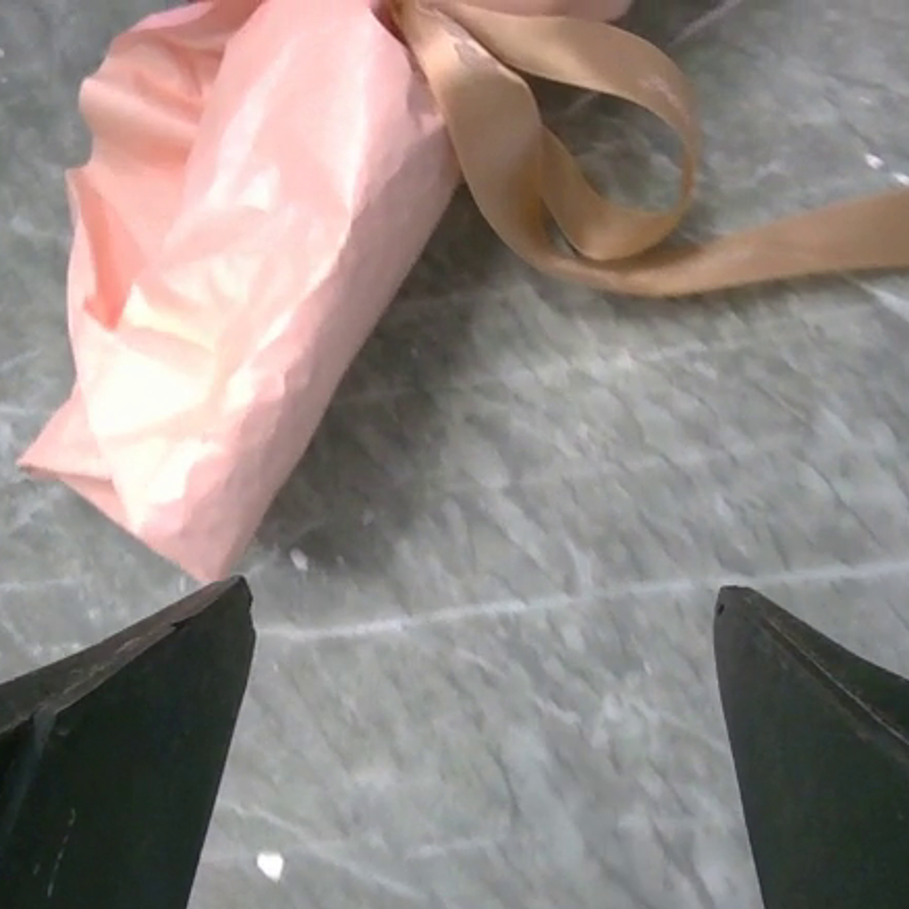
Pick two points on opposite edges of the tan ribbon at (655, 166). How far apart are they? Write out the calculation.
Actual size: about 6.4 cm
Edges: (594, 287), (692, 95)
Size in pixels = sqrt((692 - 594)^2 + (287 - 95)^2) = 216 px
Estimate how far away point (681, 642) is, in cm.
28.6
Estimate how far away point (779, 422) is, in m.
0.28
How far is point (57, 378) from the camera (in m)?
0.34
